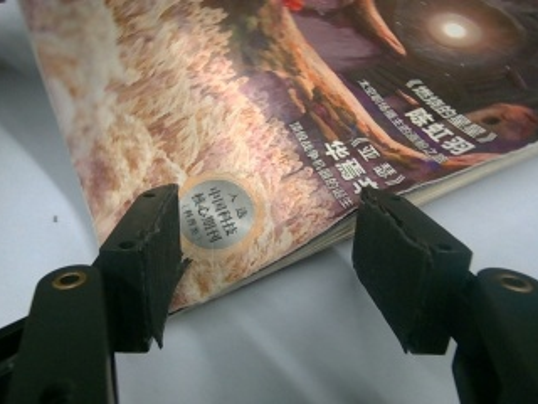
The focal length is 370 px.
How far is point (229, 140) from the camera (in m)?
0.138
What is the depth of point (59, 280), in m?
0.067
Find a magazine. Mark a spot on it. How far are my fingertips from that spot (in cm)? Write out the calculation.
Where the fingertips would meet: at (267, 223), depth ≈ 11.2 cm
Magazine: at (281, 105), depth ≈ 14.2 cm
Ahead = object depth - fingertip depth = 14.2 - 11.2 = 3.0 cm
Right of the fingertips ≈ 0.8 cm
Down from the fingertips ≈ -4.4 cm
Total distance = sqrt(ahead^2 + right^2 + down^2) = sqrt(3.0^2 + 0.8^2 + (-4.4)^2) = 5.4 cm
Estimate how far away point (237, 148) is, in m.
0.136
